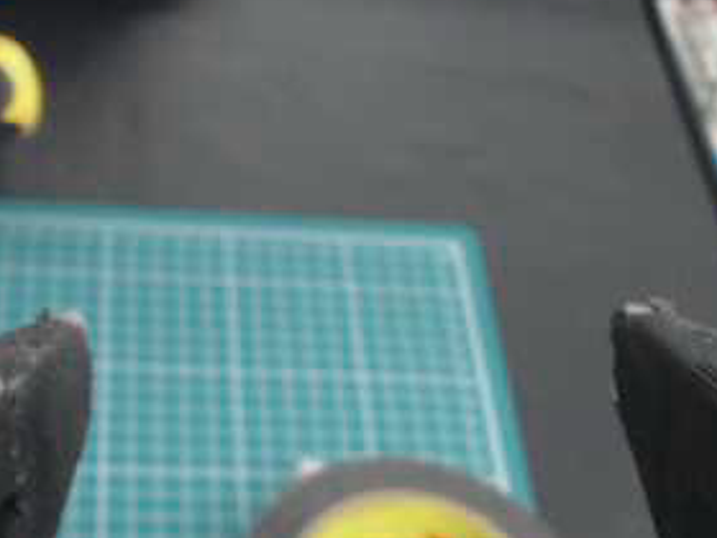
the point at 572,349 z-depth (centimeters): 67.0
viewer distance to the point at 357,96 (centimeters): 76.4
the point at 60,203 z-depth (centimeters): 67.9
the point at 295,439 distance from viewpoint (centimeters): 61.2
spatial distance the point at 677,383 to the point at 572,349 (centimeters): 53.2
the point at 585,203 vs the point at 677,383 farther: point at 585,203
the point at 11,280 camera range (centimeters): 64.3
